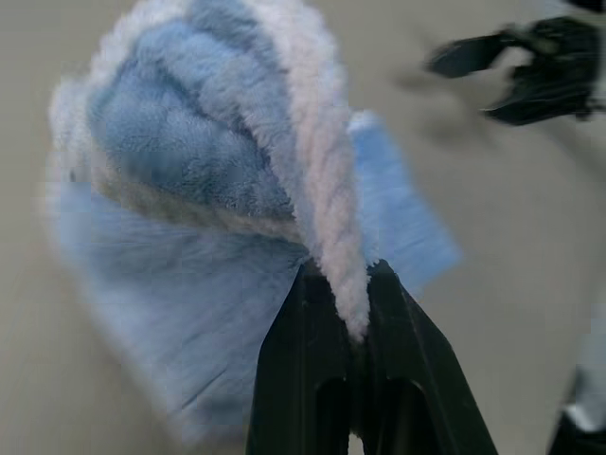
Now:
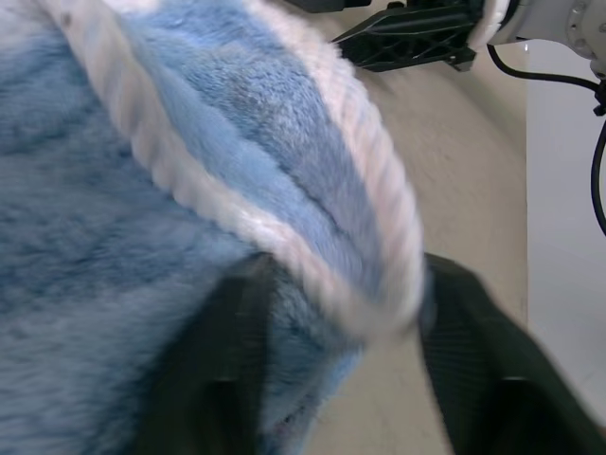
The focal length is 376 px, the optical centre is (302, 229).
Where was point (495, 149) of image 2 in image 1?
[574, 194]
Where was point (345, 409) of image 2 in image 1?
hidden
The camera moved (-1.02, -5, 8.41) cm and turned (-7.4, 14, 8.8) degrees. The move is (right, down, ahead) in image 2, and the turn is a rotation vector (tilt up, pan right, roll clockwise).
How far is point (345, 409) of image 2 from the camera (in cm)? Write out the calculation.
Same point in image 1: hidden, so can't triangulate
Estimated depth ≈ 14.6 cm
